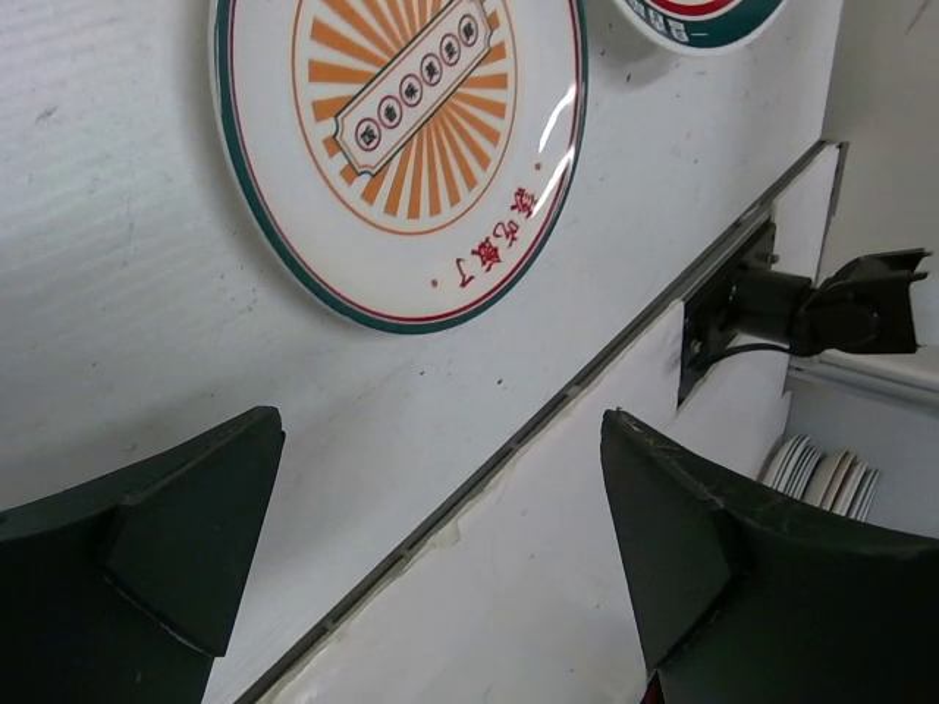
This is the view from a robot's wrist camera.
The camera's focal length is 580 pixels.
How far does the arm still need to advance before the fingertips are even with the plate at pixel (402, 135)? -> The plate at pixel (402, 135) is 12.1 centimeters ahead.
In which lateral direction, left or right, does the plate at pixel (402, 135) sit relative to the gripper? -> It's left for the plate at pixel (402, 135).
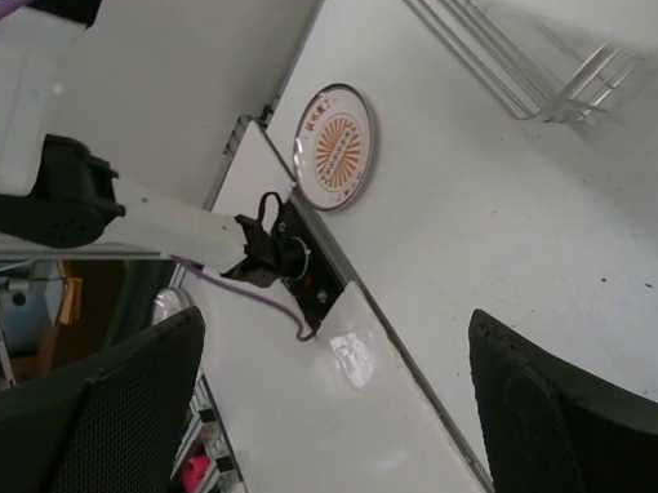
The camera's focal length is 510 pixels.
How far does the arm still need to advance before the fingertips are even with the rack at pixel (546, 74)? -> The rack at pixel (546, 74) is 37.3 centimeters ahead.
In which lateral direction, left or right, does the rack at pixel (546, 74) sit relative to the gripper? -> It's right for the rack at pixel (546, 74).
